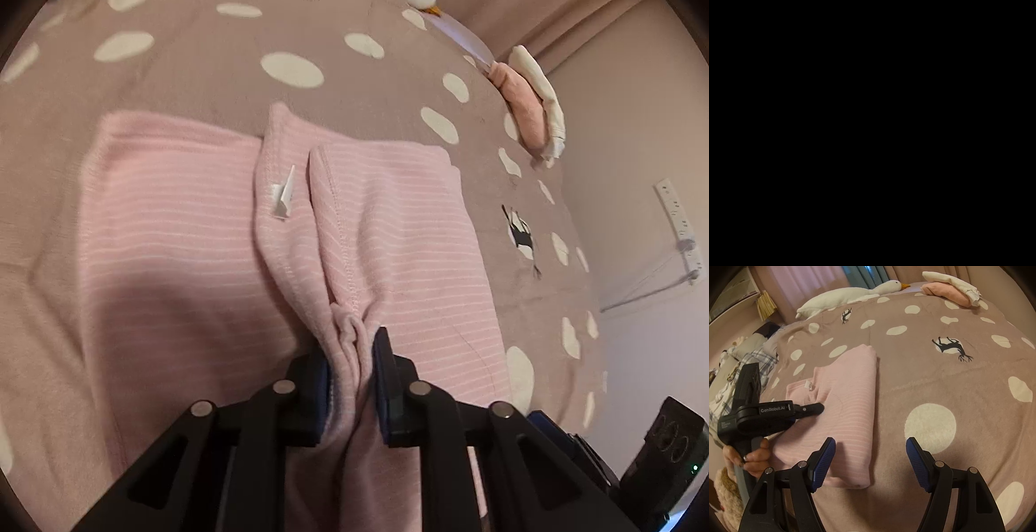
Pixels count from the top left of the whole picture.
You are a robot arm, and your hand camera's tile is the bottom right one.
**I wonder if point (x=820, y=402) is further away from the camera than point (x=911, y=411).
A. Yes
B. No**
A

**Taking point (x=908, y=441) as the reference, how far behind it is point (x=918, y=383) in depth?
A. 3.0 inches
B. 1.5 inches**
A

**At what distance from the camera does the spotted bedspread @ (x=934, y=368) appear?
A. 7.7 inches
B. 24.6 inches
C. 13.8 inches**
A

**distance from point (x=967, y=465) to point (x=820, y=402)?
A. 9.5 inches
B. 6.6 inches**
A

